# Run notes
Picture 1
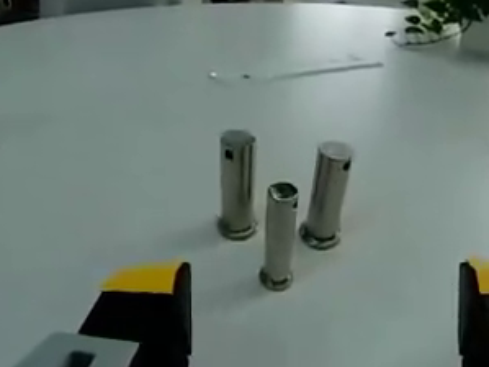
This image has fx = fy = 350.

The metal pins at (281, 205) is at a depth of 14.8 centimetres.
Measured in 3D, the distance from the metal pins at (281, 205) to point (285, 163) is 13.4 centimetres.
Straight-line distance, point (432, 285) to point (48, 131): 33.8 centimetres.
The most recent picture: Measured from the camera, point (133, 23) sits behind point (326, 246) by 45.9 centimetres.
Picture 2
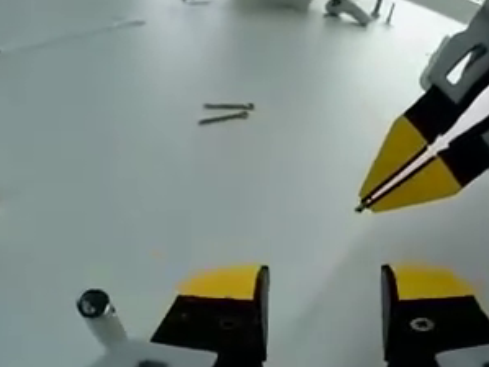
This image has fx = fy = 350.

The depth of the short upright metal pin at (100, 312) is 11.2 centimetres.
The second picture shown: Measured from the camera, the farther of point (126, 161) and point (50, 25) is point (50, 25).
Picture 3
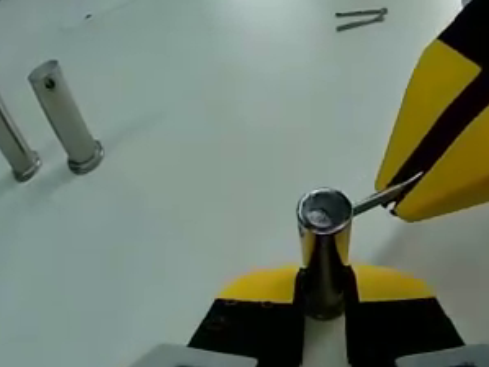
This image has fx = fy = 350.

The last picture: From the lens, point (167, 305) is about 13.9 centimetres away.
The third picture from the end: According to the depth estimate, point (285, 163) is 27.8 centimetres from the camera.
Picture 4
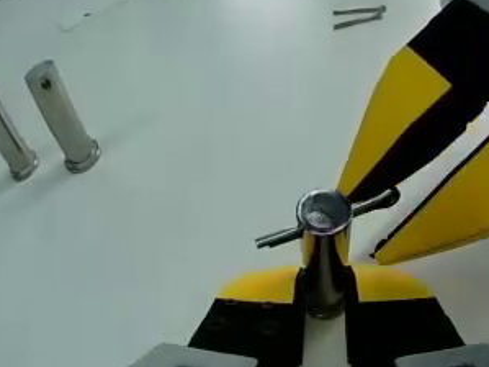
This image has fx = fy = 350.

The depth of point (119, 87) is 24.9 centimetres.
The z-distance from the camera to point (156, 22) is 32.2 centimetres.
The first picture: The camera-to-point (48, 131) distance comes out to 29.6 centimetres.
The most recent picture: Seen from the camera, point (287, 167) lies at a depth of 17.6 centimetres.
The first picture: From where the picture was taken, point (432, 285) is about 17.6 centimetres away.
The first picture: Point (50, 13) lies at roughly 76.6 centimetres from the camera.
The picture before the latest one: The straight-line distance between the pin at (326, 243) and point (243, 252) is 6.9 centimetres.
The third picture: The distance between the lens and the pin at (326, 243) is 8.5 centimetres.
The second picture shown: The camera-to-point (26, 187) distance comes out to 22.2 centimetres.
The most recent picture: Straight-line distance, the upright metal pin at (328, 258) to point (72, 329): 12.2 centimetres.
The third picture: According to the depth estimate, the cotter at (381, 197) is 9.3 centimetres from the camera.
